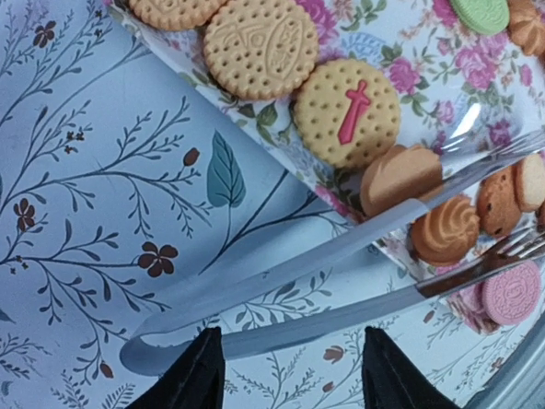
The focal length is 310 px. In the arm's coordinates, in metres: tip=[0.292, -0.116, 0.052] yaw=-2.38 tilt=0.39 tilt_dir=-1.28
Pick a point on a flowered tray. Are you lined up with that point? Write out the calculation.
Flowered tray: pixel (396, 22)
Going straight down, the gripper lands at: (273, 284)
Error right in the picture ≈ 0.061 m
Error up in the picture ≈ 0.126 m
Picture right, in the arm's axes = (cos(yaw), sin(yaw)) = (cos(-2.38), sin(-2.38)) = (-0.724, -0.690)
Picture up, in the arm's axes = (-sin(yaw), cos(yaw)) = (0.690, -0.724)
Move = error right · picture right + error up · picture up = 0.061 · (-0.724, -0.690) + 0.126 · (0.690, -0.724) = (0.043, -0.133) m
New position = tip + move = (0.292, -0.116) + (0.043, -0.133) = (0.335, -0.249) m
Distance to move = √(0.043² + (-0.133)²) = 0.140 m
Lined up (within 0.02 m)? 0.140 ≥ 0.02, so no
